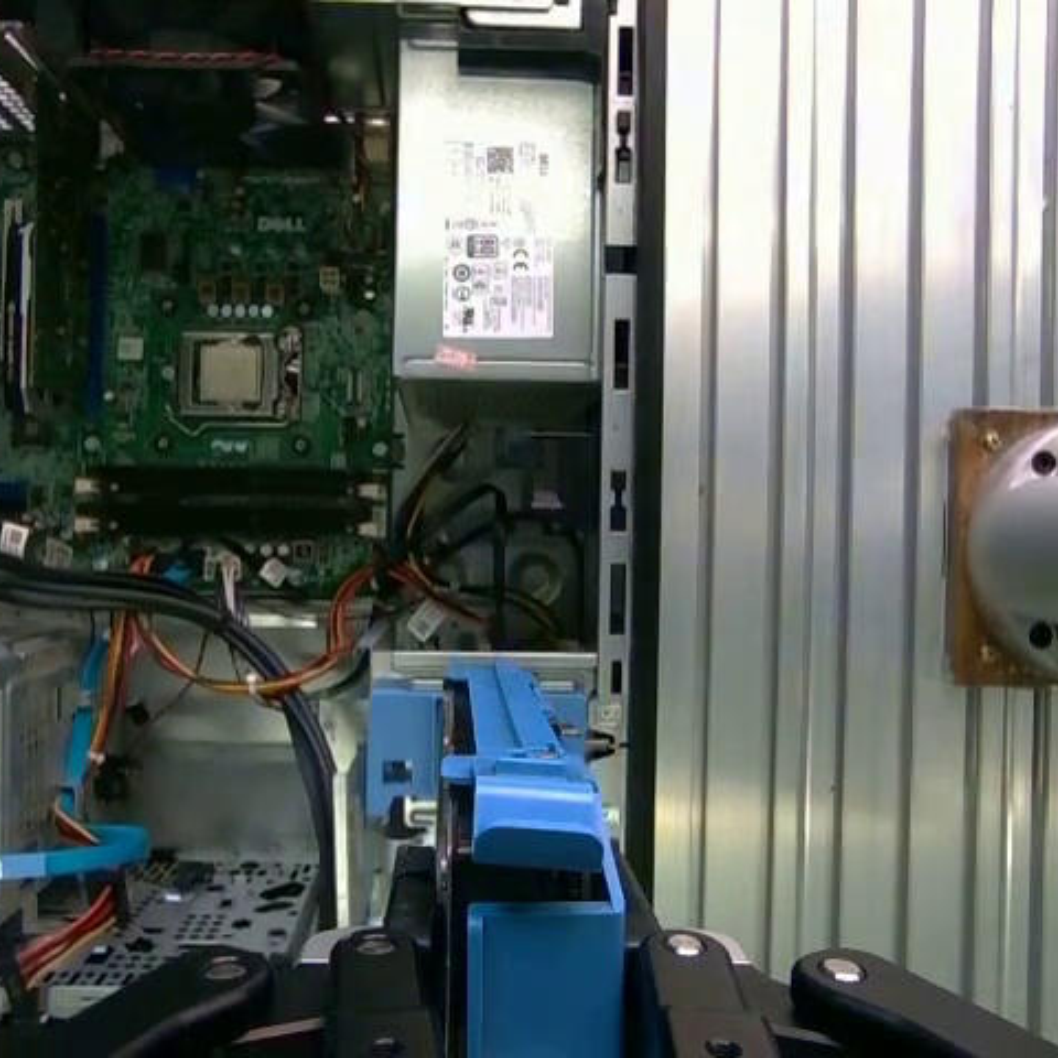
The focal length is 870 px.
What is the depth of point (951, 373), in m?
0.500
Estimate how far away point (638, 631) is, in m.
0.325
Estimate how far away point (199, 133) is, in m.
0.387
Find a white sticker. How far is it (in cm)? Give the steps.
Location: (497, 230)
Edges: (499, 144), (499, 338)
Size in pixels = 338 - 144 = 194 px
True size ≈ 7.6 cm
Depth = focal length × true size / size in pixels = 870 × 7.6 / 194 = 34.1 cm
